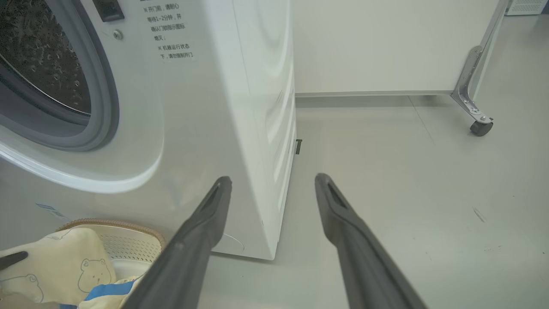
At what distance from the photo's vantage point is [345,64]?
74.0 cm

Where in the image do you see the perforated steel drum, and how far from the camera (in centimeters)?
(43, 56), 24.7 centimeters

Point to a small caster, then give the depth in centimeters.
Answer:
(481,128), 64.2 centimeters

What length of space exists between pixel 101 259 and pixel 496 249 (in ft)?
2.642

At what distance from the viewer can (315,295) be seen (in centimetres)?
39.4

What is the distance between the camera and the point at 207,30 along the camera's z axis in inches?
5.83

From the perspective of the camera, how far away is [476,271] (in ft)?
1.275

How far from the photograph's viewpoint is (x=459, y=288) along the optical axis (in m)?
0.372

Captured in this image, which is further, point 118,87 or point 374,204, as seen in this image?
point 374,204

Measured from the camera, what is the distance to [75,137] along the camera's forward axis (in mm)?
297

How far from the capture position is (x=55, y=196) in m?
0.415

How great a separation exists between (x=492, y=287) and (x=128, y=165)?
663 millimetres

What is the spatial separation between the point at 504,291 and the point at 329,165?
439 millimetres

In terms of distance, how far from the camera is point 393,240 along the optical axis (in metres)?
0.455

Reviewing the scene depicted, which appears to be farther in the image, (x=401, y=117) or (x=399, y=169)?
(x=401, y=117)

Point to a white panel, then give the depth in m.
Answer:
(377, 43), 0.684 m

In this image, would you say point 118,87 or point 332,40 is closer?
point 118,87

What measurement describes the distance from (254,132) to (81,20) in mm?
187

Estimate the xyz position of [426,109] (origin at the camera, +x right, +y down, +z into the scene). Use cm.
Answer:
(58.3, -16.4, 79.8)

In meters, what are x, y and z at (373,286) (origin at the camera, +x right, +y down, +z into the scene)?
(0.029, 0.039, 0.061)
